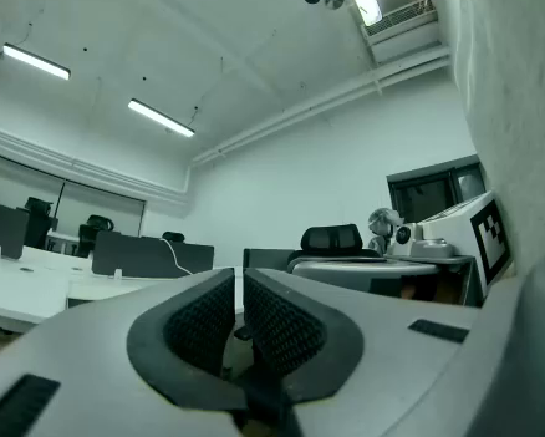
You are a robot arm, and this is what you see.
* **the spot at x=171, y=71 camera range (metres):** 2.01
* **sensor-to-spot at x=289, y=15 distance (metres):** 1.42
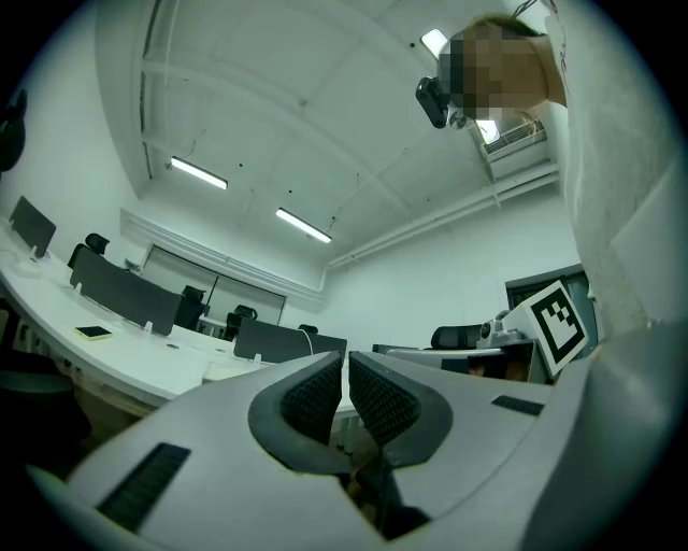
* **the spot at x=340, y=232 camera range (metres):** 3.89
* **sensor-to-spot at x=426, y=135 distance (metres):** 1.66
